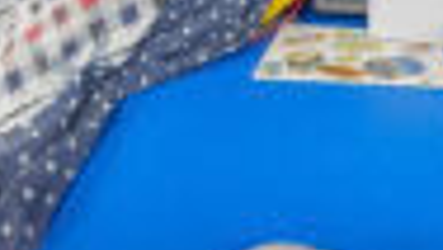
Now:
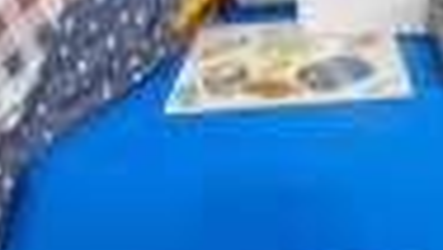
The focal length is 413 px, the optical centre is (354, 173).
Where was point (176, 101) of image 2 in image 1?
[262, 71]
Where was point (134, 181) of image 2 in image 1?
[223, 120]
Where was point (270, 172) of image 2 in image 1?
[338, 125]
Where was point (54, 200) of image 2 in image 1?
[147, 127]
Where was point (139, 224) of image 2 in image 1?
[226, 147]
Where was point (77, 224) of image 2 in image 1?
[169, 143]
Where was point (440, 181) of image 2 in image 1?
out of view
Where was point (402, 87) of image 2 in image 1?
out of view
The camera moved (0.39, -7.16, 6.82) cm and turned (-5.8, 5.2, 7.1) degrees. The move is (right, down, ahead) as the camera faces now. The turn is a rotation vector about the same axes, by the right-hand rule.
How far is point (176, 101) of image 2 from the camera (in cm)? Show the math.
Match in image 1: (262, 71)
Lens distortion: too large to triangulate
Depth by eye ~ 33.0 cm
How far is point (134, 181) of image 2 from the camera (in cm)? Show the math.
Match in image 1: (223, 120)
Lens distortion: too large to triangulate
Depth by eye ~ 26.8 cm
